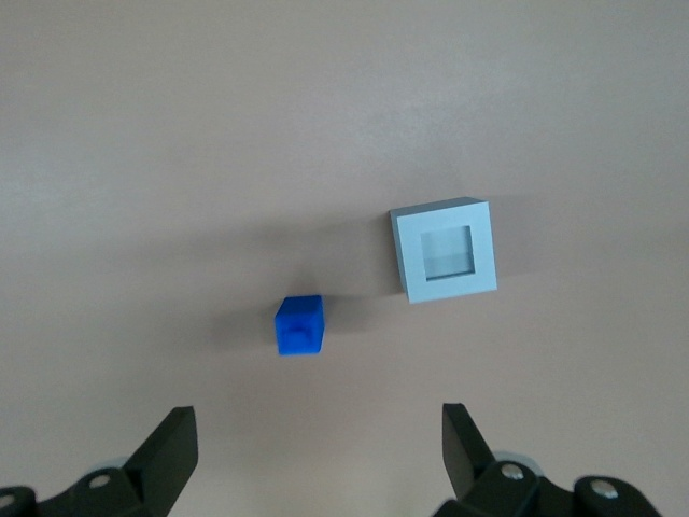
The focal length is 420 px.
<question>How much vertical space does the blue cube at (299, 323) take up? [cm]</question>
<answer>As it sits, the blue cube at (299, 323) is 7.9 cm tall.</answer>
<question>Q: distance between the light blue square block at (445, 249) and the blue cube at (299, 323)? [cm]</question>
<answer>The 3D distance between the light blue square block at (445, 249) and the blue cube at (299, 323) comes to 17.0 cm.</answer>
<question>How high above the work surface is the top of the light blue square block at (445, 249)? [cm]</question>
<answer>The top of the light blue square block at (445, 249) is 8.0 cm above the work surface.</answer>
